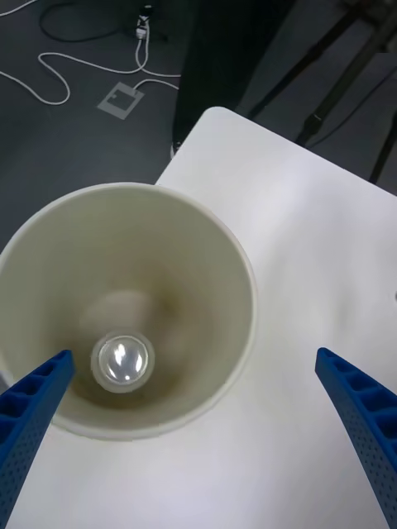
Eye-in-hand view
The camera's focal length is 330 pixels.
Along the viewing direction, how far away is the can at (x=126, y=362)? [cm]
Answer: 40.0
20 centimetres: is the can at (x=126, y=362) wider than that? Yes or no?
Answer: no
